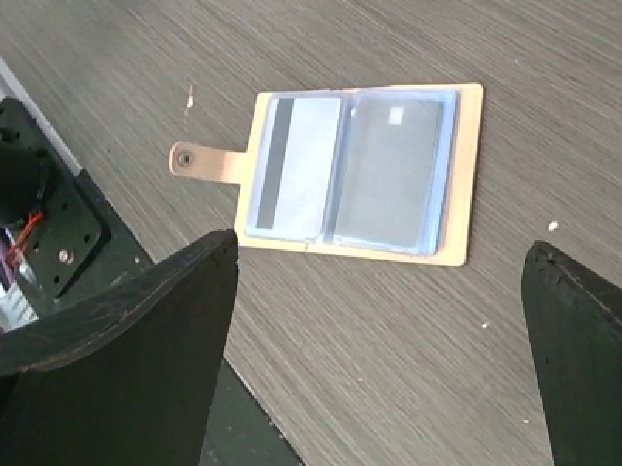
Prompt: how far ahead along the gripper direction is the grey card at pixel (x=390, y=175)
Response: 5.6 inches

Prompt: How far must I translate sideways so my jaws align with the card holder at pixel (x=460, y=178)?
Response: 1.7 inches right

Prompt: Sideways, where's the credit card at pixel (x=296, y=166) compared to the fingertips?
Response: 2.2 inches left

Prompt: How far does the arm still need to advance before the fingertips are even with the card holder at pixel (x=460, y=178)?
Response: 5.2 inches

